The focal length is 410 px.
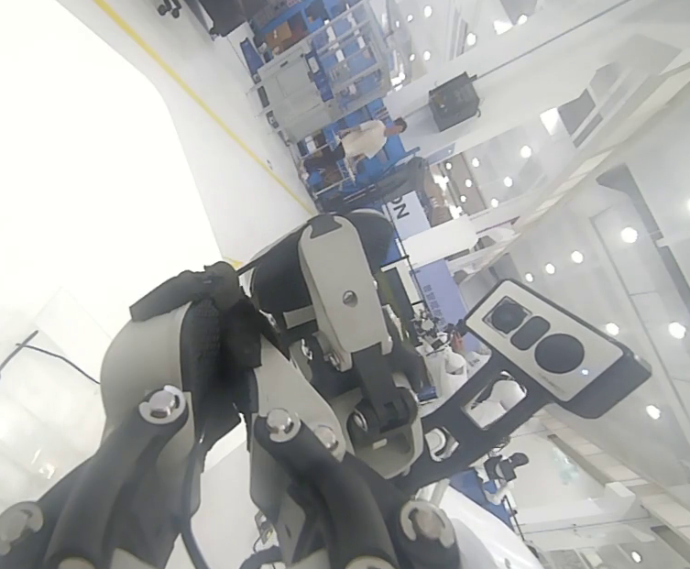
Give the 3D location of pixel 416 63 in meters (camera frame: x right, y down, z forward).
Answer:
(0.777, -2.838, 6.047)

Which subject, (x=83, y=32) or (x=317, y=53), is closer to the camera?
(x=83, y=32)

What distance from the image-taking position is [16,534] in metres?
0.055

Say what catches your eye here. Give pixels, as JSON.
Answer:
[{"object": "clear tray", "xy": [52, 331]}, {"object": "zip tie", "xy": [224, 289]}]

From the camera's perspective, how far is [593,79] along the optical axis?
19.117 feet

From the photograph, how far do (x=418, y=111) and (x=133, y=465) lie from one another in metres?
6.215

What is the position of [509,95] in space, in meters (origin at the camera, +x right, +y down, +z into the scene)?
(1.761, -2.170, 5.734)

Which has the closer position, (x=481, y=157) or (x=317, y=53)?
(x=317, y=53)

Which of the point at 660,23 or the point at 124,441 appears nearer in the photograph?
the point at 124,441

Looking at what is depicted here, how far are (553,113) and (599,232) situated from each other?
5.643ft

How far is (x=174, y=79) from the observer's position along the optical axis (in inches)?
107.74

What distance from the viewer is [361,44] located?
202.85 inches

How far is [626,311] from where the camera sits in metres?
6.577

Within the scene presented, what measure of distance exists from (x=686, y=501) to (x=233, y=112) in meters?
7.136

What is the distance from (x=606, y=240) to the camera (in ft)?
21.968

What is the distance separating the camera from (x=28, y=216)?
282 mm

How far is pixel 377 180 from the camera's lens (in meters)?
5.931

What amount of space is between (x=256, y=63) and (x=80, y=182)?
543.3 cm
